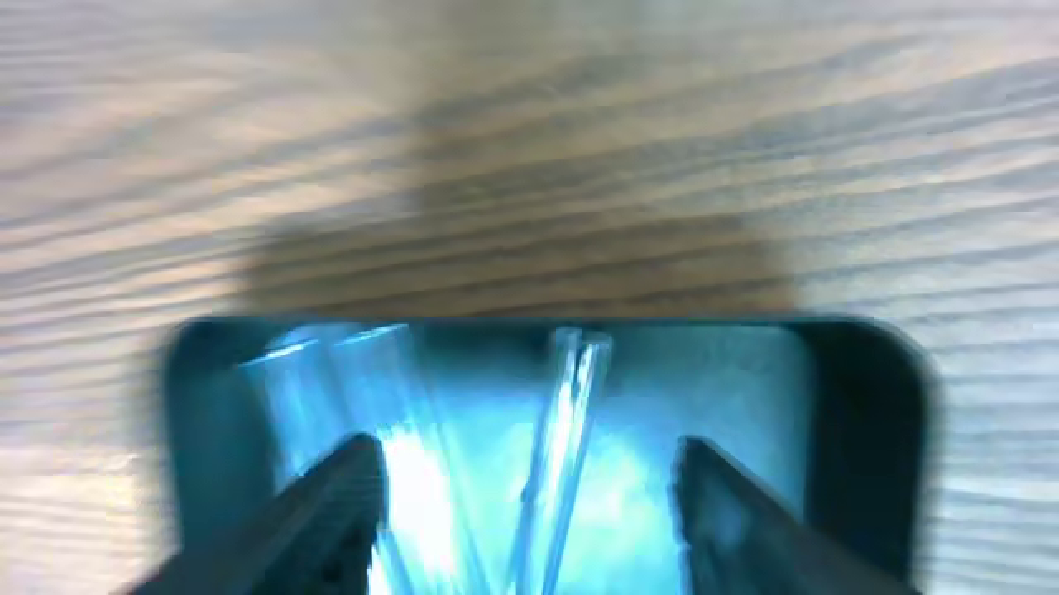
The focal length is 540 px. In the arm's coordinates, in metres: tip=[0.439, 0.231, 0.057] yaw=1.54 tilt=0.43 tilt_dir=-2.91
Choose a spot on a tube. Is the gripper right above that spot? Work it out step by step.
Tube: at (560, 412)
Where the gripper would land: (555, 386)
Error right in the image ≈ 0.001 m
Error up in the image ≈ -0.008 m
Image right, in the arm's axes = (cos(yaw), sin(yaw)) = (cos(1.54), sin(1.54)) = (0.031, 1.000)
Image up, in the arm's axes = (-sin(yaw), cos(yaw)) = (-1.000, 0.031)
Move = error right × image right + error up × image up = 0.001 × (0.031, 1.000) + (-0.008) × (-1.000, 0.031) = (0.008, 0.001) m
Target = tip + move = (0.439, 0.231) + (0.008, 0.001) = (0.447, 0.232) m
Length of the move = √(0.008² + 0.001²) = 0.008 m
Lined up (within 0.02 m)? 0.008 < 0.02, so yes
